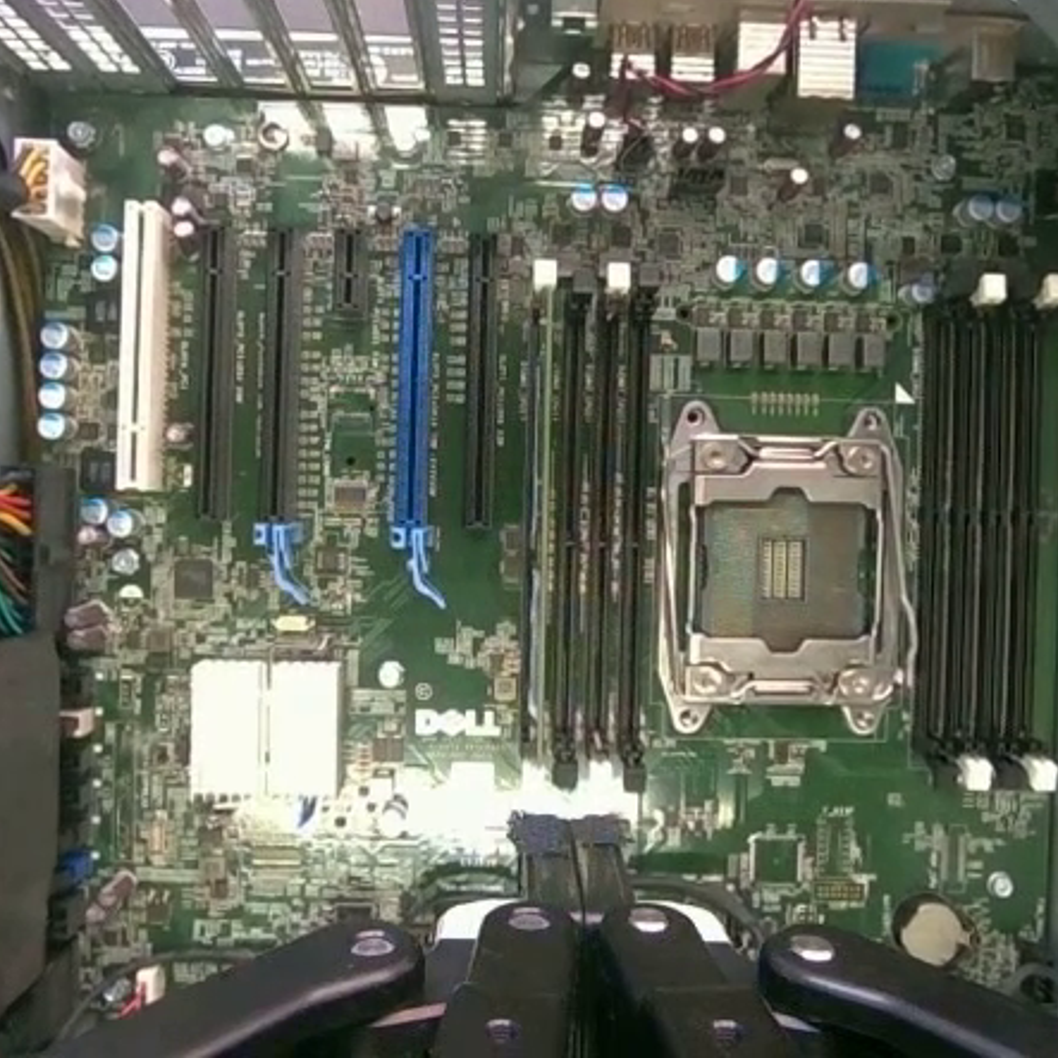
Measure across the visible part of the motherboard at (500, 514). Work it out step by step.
True size ~ 30.8 cm
Opposite edges: (85, 506), (1057, 526)
Size in the image = sqrt((1057 - 85)**2 + (526 - 506)**2) = 972 px
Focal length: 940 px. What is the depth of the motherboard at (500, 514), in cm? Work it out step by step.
Distance = focal length * true size / size in the image = 940 * 30.8 / 972 = 29.8 cm
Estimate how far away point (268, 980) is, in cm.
8.5
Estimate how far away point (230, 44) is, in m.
0.265
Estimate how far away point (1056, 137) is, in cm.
30.6
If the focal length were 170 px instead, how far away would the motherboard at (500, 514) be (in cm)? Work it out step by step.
Distance = focal length * true size / size in the image = 170 * 30.8 / 972 = 5.4 cm
